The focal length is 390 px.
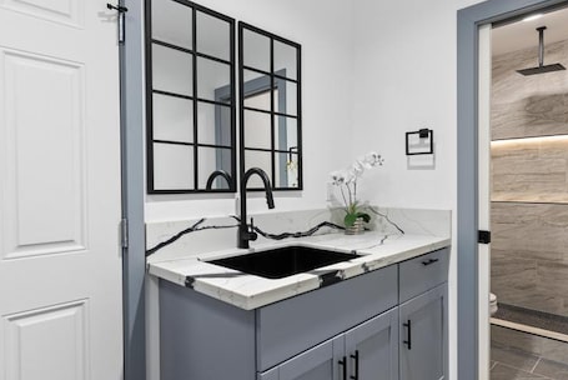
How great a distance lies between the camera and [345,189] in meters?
2.35

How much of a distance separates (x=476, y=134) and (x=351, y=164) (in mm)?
793

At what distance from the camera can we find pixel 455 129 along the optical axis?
1933 millimetres

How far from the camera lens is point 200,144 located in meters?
1.74

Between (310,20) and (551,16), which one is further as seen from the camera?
(551,16)

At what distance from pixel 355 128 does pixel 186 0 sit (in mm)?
1208

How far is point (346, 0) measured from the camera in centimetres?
240

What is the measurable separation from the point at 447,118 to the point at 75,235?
175 centimetres

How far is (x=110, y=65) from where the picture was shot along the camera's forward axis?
1.49 meters

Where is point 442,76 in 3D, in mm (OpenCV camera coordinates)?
(843, -600, 1982)

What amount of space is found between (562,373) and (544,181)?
1.64 m

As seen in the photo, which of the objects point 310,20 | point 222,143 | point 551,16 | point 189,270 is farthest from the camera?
point 551,16

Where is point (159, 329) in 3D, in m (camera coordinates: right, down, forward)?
(-0.48, 0.54, 1.58)

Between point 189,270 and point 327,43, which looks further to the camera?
point 327,43

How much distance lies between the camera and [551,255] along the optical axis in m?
3.15

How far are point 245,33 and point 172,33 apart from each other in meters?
0.37

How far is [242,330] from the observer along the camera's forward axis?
117 cm

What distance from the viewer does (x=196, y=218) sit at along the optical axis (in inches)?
67.0

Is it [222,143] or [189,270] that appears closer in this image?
[189,270]

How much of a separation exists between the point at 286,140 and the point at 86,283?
43.7 inches

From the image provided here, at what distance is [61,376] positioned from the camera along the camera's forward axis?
140 centimetres

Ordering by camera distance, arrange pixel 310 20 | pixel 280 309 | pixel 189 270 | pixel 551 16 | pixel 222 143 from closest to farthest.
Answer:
1. pixel 280 309
2. pixel 189 270
3. pixel 222 143
4. pixel 310 20
5. pixel 551 16

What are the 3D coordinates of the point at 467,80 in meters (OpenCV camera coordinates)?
(0.92, -0.55, 1.86)
